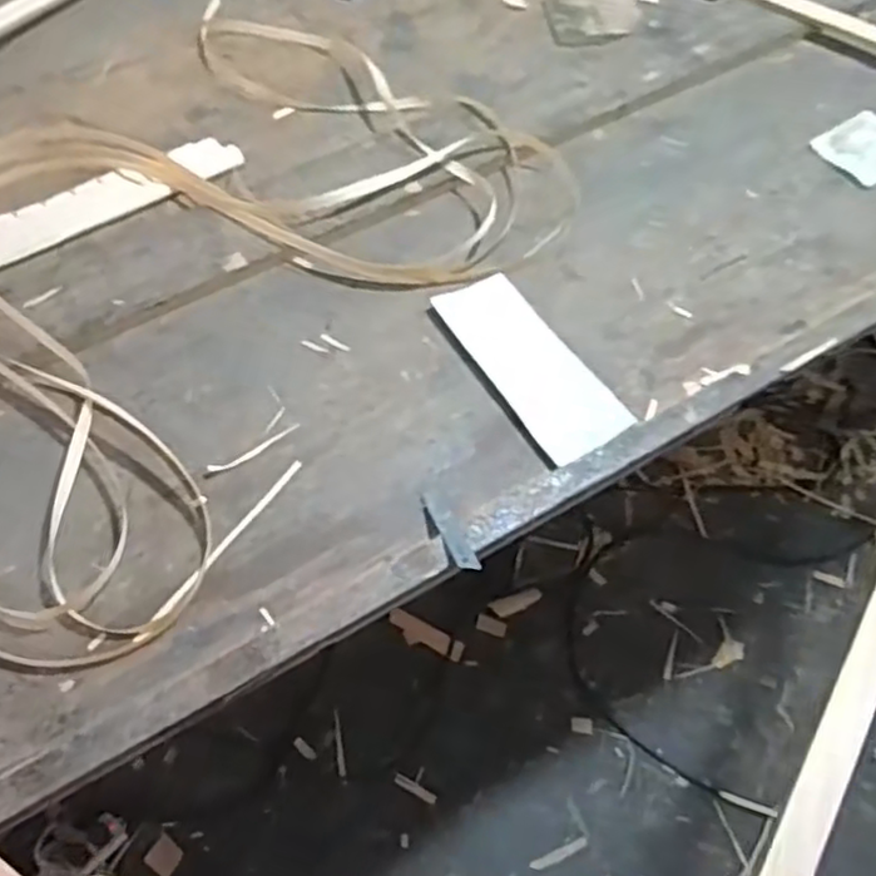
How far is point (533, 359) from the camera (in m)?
0.825
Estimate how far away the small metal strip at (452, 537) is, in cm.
72.8
